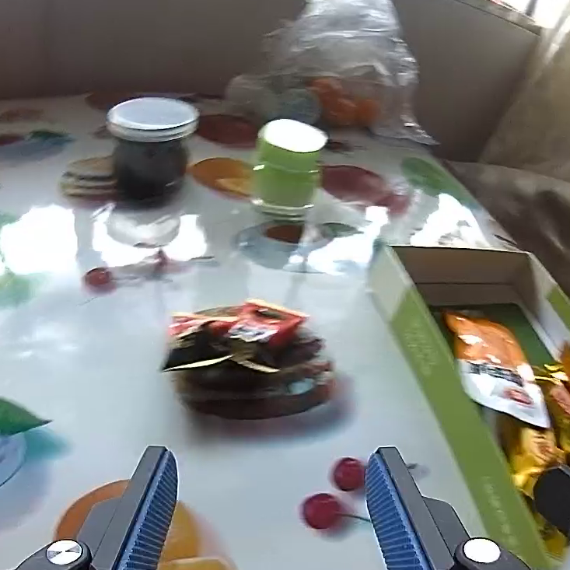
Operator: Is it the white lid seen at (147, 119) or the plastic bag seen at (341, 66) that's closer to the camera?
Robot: It looks like the white lid is nearer.
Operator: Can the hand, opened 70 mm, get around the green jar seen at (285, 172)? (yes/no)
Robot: Yes
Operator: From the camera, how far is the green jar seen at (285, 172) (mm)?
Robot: The depth is 350 mm.
